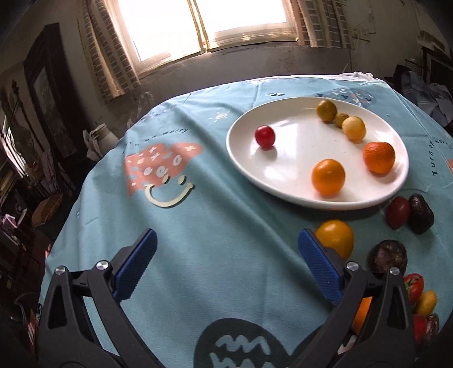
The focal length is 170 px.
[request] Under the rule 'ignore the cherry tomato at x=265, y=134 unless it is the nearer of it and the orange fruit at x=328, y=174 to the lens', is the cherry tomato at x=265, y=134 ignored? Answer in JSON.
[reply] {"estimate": "yes"}
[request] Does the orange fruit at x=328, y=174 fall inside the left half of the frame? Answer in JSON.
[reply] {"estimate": "no"}
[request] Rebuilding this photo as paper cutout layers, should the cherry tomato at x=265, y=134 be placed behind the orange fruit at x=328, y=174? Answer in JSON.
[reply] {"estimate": "yes"}
